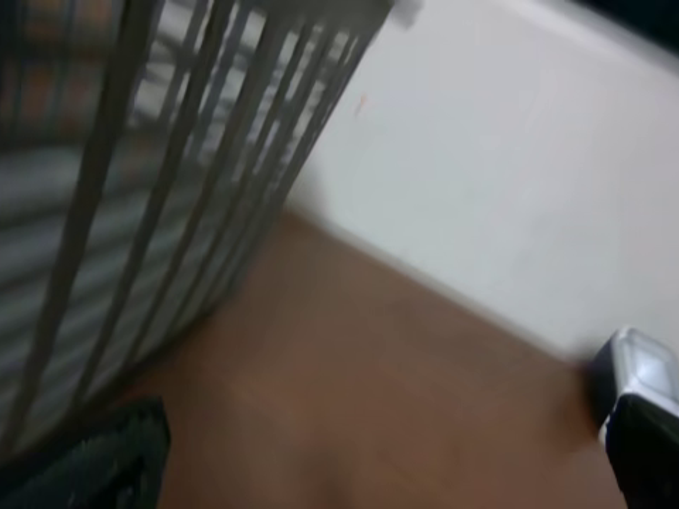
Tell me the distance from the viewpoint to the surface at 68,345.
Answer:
19.8 centimeters
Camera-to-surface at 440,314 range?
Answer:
56.3 centimeters
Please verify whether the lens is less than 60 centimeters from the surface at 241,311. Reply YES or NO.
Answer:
YES
